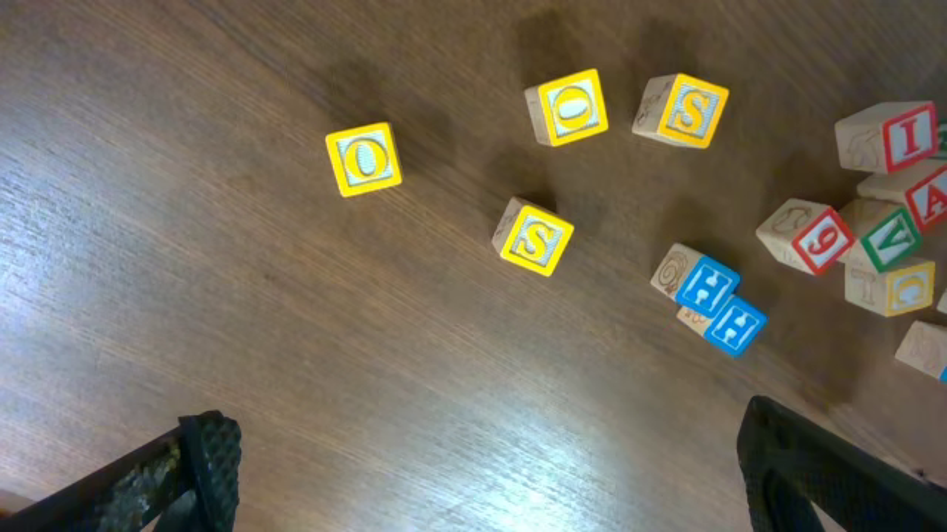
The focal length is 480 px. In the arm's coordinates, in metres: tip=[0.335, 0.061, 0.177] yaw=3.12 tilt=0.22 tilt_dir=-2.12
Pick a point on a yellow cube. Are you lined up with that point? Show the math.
Yellow cube: at (363, 154)
Going straight down, the gripper lands at: (435, 238)
Gap right in the image ≈ -0.036 m
Gap up in the image ≈ 0.048 m
Image right, in the arm's axes = (cos(yaw), sin(yaw)) = (cos(3.12), sin(3.12)) = (-1.000, 0.022)
Image up, in the arm's axes = (-sin(yaw), cos(yaw)) = (-0.022, -1.000)
Move = gap right · image right + gap up · image up = -0.036 · (-1.000, 0.022) + 0.048 · (-0.022, -1.000) = (0.035, -0.049) m
Goal = tip + move = (0.335, 0.061) + (0.035, -0.049) = (0.370, 0.012) m
Distance to move = √(0.035² + (-0.049)²) = 0.060 m
Lined up (within 0.02 m)? 0.060 ≥ 0.02, so no
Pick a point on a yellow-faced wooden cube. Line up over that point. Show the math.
Yellow-faced wooden cube: at (534, 234)
Going straight down, the gripper lands at: (435, 238)
Gap right in the image ≈ 0.050 m
Gap up in the image ≈ 0.008 m
Image right, in the arm's axes = (cos(yaw), sin(yaw)) = (cos(3.12), sin(3.12)) = (-1.000, 0.022)
Image up, in the arm's axes = (-sin(yaw), cos(yaw)) = (-0.022, -1.000)
Move = gap right · image right + gap up · image up = 0.050 · (-1.000, 0.022) + 0.008 · (-0.022, -1.000) = (-0.050, -0.007) m
Goal = tip + move = (0.335, 0.061) + (-0.050, -0.007) = (0.285, 0.054) m
Distance to move = √((-0.050)² + (-0.007)²) = 0.050 m
Already lined up (within 0.02 m)? 0.050 ≥ 0.02, so no
